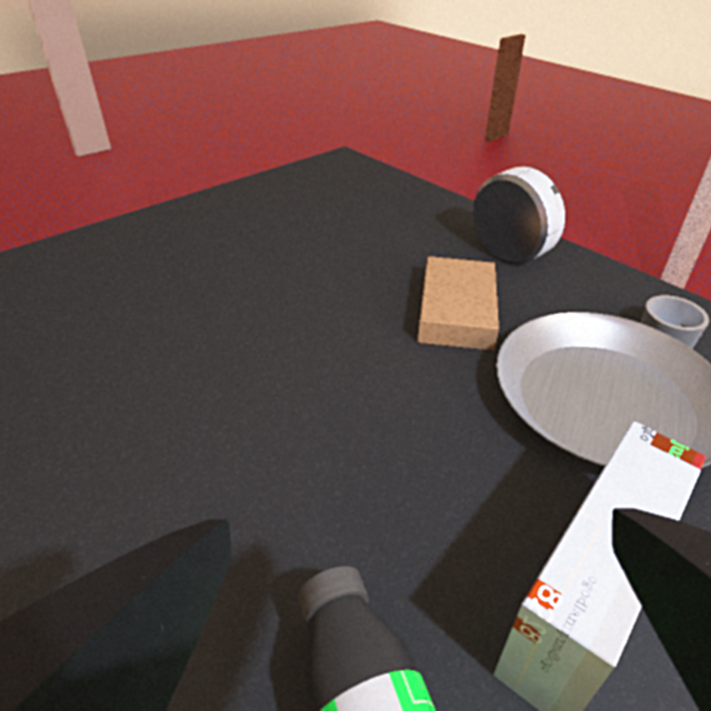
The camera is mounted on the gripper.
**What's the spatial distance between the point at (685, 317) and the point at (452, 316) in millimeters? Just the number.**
199

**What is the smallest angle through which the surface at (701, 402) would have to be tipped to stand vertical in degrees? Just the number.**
52

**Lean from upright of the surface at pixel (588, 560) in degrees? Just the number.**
90

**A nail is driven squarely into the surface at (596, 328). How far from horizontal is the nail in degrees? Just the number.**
46

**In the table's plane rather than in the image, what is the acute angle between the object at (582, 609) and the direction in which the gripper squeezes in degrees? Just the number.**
53

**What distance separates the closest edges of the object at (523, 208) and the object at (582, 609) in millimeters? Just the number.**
248

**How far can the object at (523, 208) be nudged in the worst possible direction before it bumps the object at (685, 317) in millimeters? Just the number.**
101

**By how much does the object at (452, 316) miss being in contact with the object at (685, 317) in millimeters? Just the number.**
120

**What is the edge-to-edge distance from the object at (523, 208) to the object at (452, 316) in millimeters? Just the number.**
36

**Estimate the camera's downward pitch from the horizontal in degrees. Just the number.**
40

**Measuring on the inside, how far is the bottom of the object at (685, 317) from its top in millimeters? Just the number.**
19

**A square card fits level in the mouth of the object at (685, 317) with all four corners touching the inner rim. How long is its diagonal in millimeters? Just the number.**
41

